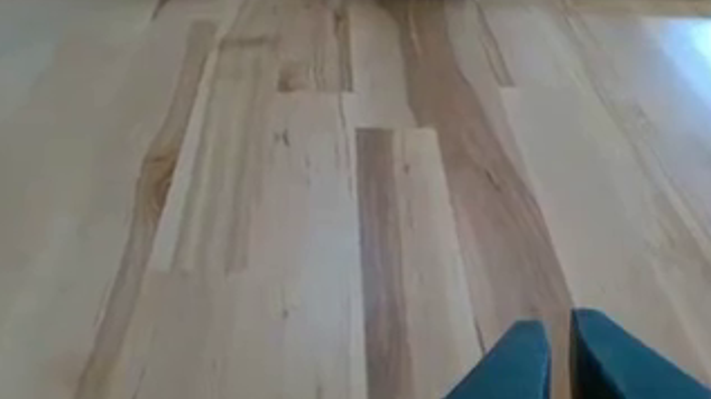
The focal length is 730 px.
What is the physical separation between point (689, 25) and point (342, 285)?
392 millimetres

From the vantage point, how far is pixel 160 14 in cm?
52.4

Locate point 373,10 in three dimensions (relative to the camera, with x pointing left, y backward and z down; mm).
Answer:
(-15, -543, -139)

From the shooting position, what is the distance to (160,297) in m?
0.31

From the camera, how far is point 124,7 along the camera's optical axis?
0.53m

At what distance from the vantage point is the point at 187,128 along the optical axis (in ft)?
1.34

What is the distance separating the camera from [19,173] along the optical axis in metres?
0.37

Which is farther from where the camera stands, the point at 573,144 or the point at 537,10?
the point at 537,10

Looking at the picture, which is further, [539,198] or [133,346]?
[539,198]

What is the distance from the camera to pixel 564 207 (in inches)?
13.78

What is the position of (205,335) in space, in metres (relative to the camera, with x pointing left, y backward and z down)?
(0.055, -0.290, 0.052)

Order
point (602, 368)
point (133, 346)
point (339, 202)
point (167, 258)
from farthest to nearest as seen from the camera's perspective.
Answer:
point (339, 202)
point (167, 258)
point (133, 346)
point (602, 368)

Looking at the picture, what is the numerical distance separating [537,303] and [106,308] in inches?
6.70

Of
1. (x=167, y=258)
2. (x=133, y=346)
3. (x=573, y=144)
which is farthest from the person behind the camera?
(x=573, y=144)

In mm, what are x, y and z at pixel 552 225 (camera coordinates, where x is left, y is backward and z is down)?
(-95, -339, 12)

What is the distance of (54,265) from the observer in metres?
0.32

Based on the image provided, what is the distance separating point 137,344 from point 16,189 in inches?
4.78

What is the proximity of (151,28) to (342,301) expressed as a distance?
0.935 feet

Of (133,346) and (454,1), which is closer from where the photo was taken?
(133,346)

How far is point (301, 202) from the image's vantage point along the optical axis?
0.35m

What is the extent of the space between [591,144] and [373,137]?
0.399 feet

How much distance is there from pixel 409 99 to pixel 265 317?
7.39 inches

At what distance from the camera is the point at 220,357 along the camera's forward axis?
11.03 inches
